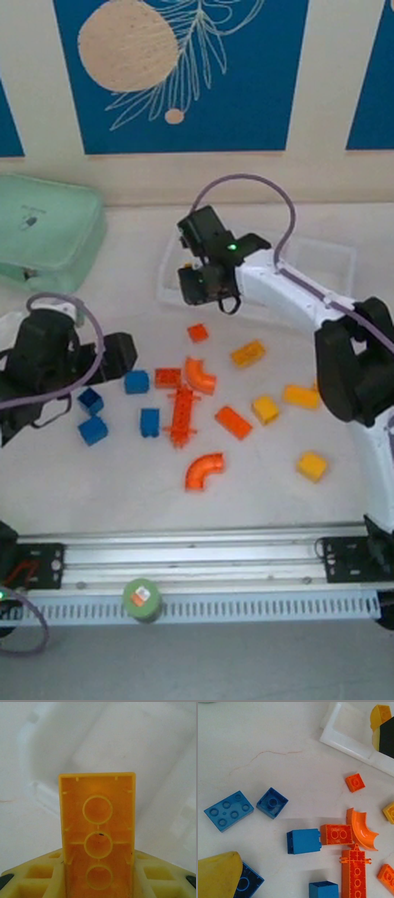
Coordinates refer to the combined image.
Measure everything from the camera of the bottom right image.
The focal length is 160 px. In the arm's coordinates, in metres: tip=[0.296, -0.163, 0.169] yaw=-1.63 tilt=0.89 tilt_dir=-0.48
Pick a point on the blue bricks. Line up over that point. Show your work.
Blue bricks: pixel (228, 809)
Where the gripper would land: (272, 858)
Offset right in the image ~ -0.062 m
Offset up in the image ~ 0.058 m
Image right, in the arm's axes = (cos(yaw), sin(yaw)) = (cos(-1.63), sin(-1.63)) = (-0.059, -0.998)
Image up, in the arm's axes = (-sin(yaw), cos(yaw)) = (0.998, -0.059)
Move = offset right * image right + offset up * image up = -0.062 * (-0.059, -0.998) + 0.058 * (0.998, -0.059) = (0.062, 0.058) m
Goal = tip + move = (0.296, -0.163) + (0.062, 0.058) = (0.358, -0.105) m
Distance to move = sqrt(0.062**2 + 0.058**2) = 0.085 m
Already lined up (within 0.02 m)? 0.085 >= 0.02, so no
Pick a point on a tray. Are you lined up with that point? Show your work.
Tray: pixel (350, 745)
Where the gripper would land: (272, 858)
Offset right in the image ~ 0.128 m
Offset up in the image ~ 0.207 m
Image right, in the arm's axes = (cos(yaw), sin(yaw)) = (cos(-1.63), sin(-1.63)) = (-0.059, -0.998)
Image up, in the arm's axes = (-sin(yaw), cos(yaw)) = (0.998, -0.059)
Move = offset right * image right + offset up * image up = 0.128 * (-0.059, -0.998) + 0.207 * (0.998, -0.059) = (0.199, -0.140) m
Goal = tip + move = (0.296, -0.163) + (0.199, -0.140) = (0.495, -0.303) m
Distance to move = sqrt(0.199**2 + (-0.140)**2) = 0.243 m
Lined up (within 0.02 m)? 0.243 >= 0.02, so no
